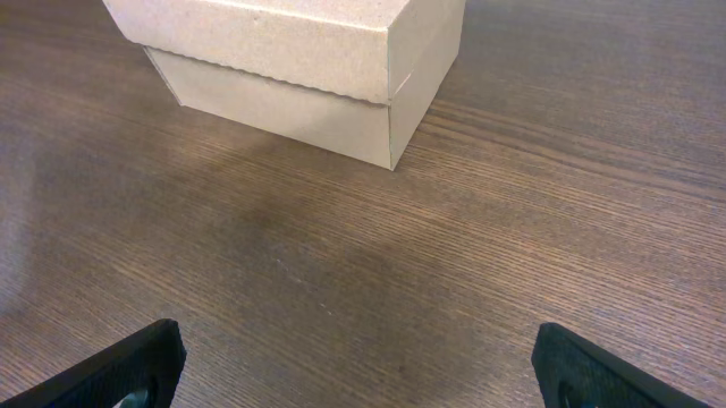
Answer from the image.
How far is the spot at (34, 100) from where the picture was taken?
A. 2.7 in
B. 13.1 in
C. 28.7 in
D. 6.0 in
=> B
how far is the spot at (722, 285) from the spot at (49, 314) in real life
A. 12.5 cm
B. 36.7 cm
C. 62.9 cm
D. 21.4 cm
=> B
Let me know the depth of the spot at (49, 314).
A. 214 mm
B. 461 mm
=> A
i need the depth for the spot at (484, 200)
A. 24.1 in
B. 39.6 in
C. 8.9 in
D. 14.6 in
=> C
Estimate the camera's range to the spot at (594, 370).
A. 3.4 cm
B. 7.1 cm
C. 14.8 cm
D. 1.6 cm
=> B
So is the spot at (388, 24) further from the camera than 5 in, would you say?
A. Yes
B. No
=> A
